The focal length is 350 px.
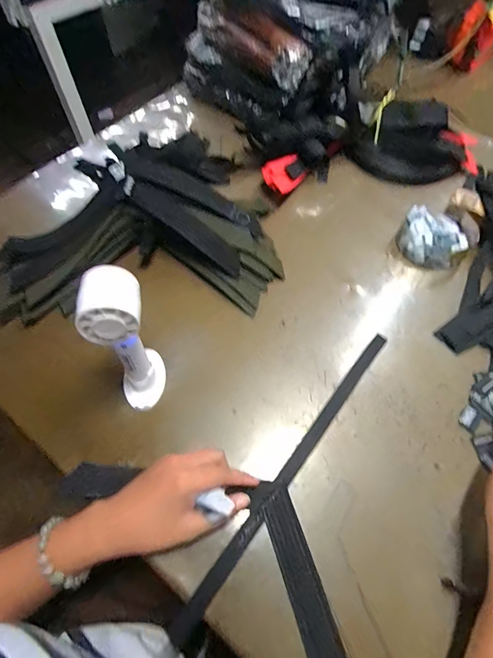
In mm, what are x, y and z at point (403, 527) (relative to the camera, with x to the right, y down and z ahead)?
(152, 192, 338)

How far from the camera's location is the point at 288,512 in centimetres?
34.3

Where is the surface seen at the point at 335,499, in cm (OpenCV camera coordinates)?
(8.9, 17.1, 35.0)

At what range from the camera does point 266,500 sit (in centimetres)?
34.6

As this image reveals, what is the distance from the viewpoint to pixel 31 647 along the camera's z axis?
0.23 metres

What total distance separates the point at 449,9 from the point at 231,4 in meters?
0.55

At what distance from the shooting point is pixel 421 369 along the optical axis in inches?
16.56

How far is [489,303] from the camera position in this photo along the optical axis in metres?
0.45

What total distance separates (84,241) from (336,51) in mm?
477

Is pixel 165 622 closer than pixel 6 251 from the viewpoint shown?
Yes

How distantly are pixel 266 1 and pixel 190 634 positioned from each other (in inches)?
34.10

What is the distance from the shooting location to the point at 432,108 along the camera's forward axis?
578 mm

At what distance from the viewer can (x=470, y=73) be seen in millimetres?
796

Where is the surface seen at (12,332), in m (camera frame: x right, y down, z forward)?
(-0.306, 0.004, 0.456)

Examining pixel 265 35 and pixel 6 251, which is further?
pixel 265 35

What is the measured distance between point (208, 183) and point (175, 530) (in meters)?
0.49

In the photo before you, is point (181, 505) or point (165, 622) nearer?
point (181, 505)

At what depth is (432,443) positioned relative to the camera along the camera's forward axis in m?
0.38

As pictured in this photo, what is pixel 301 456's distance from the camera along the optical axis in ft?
1.21

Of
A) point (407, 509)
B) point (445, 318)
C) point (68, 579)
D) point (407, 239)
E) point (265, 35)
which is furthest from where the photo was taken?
point (265, 35)

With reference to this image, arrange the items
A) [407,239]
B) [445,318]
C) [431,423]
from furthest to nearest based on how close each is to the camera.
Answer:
[407,239], [445,318], [431,423]

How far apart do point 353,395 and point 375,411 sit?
29mm

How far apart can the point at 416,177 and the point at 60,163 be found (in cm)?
62.3
